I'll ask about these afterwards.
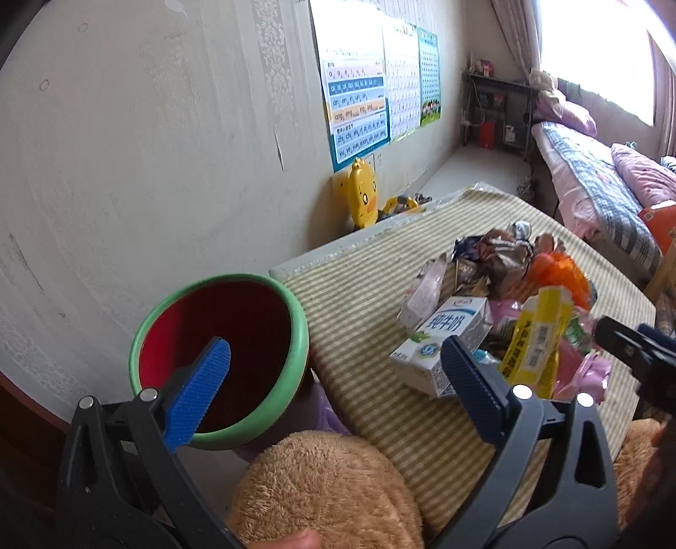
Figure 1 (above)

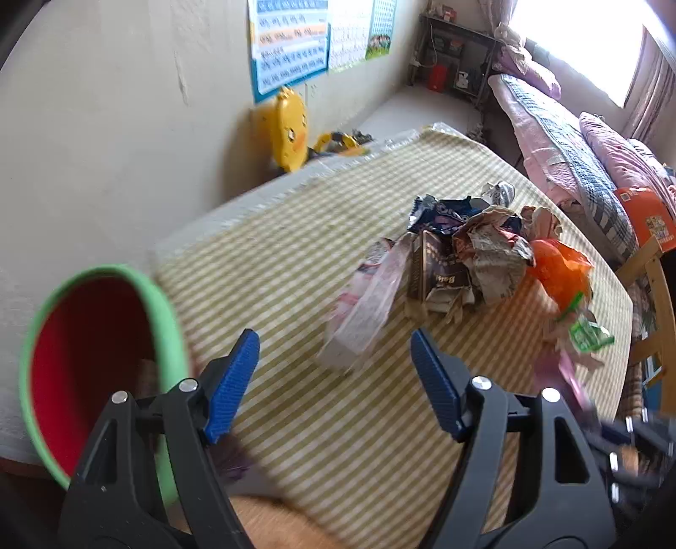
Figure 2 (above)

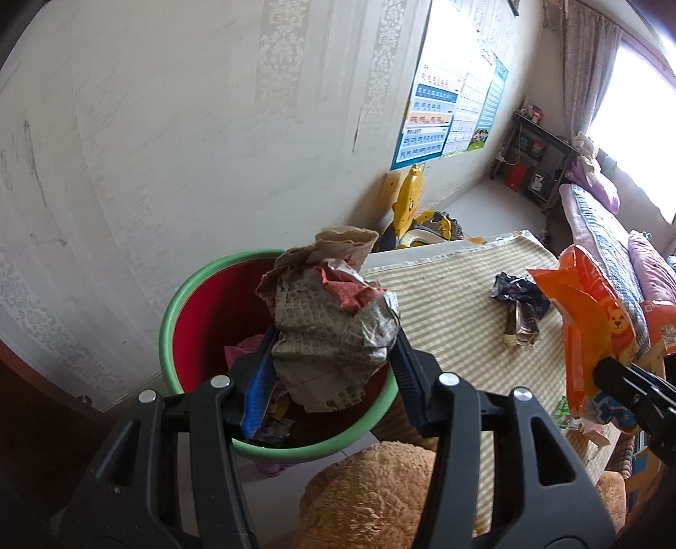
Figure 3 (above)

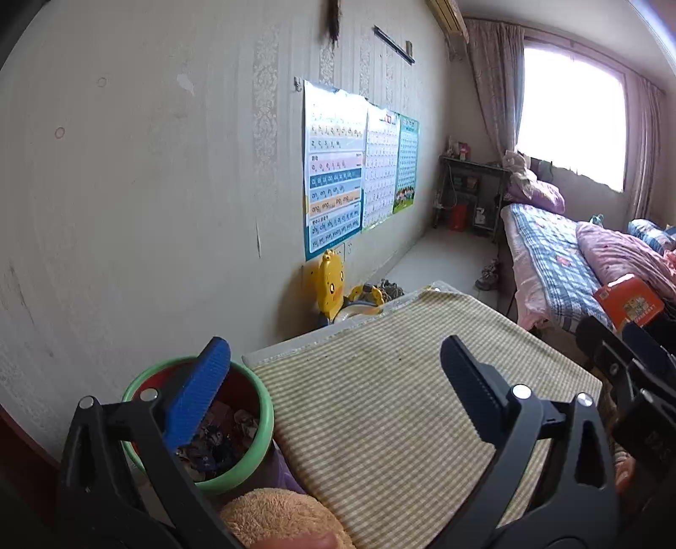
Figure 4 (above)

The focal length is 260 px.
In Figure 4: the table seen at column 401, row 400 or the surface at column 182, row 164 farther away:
the surface at column 182, row 164
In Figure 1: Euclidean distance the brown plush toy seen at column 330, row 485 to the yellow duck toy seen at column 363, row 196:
0.755 metres
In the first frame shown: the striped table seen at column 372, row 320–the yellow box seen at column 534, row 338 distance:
0.187 metres
